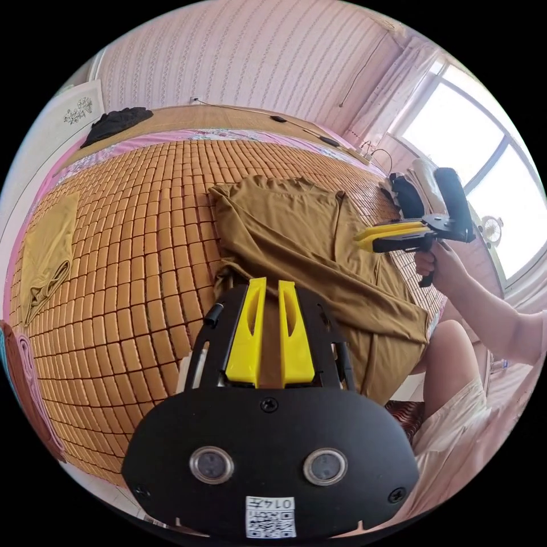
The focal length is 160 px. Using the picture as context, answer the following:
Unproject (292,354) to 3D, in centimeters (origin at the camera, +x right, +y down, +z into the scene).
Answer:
(0.7, 3.5, 6.9)

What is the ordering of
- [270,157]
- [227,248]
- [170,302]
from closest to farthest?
1. [170,302]
2. [227,248]
3. [270,157]

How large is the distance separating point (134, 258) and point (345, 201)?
19.79 inches

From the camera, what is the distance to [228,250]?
22.6 centimetres

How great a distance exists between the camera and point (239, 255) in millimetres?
221

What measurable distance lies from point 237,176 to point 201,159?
0.125 m

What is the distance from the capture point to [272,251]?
24.8 centimetres

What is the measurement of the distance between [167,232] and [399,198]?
2.727ft

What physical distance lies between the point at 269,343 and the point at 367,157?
1314 mm

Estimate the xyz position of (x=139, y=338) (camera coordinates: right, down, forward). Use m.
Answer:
(-0.161, 0.071, 0.139)

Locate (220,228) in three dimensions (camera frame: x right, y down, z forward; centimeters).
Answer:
(-8.9, -7.9, 23.8)

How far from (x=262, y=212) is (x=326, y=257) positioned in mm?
149

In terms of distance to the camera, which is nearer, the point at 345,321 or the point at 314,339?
the point at 314,339

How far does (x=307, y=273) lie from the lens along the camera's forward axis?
25.2 cm

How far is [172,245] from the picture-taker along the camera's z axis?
0.206 meters

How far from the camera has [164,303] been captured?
16.8 cm

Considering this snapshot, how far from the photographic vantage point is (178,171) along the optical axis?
27.7cm

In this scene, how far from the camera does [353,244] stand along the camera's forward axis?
1.083 ft

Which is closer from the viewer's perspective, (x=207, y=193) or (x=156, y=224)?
(x=156, y=224)

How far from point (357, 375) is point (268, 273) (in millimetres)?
208

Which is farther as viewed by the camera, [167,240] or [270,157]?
[270,157]

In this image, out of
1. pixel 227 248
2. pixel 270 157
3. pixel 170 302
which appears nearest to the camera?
pixel 170 302

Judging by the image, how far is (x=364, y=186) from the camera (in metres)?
0.578
